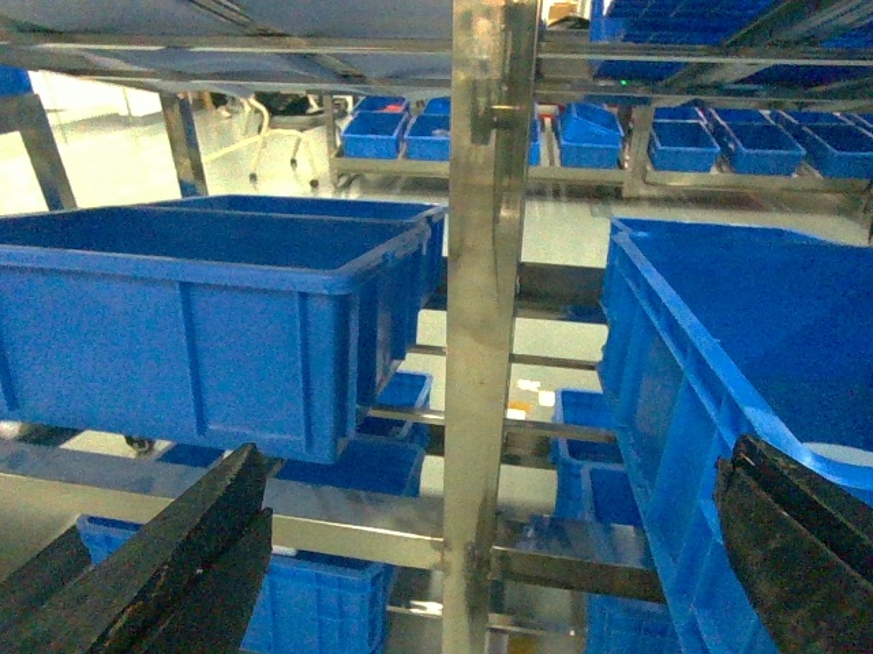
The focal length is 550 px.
How far does the crate at (x=208, y=327) sit to either side of the jaws, in m?
left: 0.203 m
What is the depth gap between the gripper fingertips and the crate at (x=208, y=327), along the approach direction only, in m?
0.317 m
